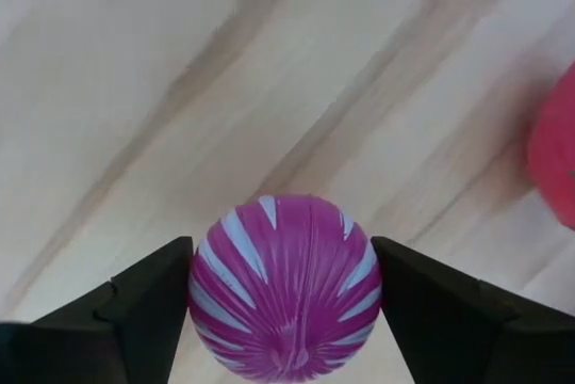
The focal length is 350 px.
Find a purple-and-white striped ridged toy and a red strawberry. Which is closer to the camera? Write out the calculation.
Purple-and-white striped ridged toy: pixel (285, 277), depth ~ 8.3 cm
Red strawberry: pixel (560, 145), depth ~ 12.2 cm
Comparison: 8.3 < 12.2
Answer: purple-and-white striped ridged toy
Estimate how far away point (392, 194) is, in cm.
14.3
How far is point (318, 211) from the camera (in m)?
0.09
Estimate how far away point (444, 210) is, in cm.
14.9
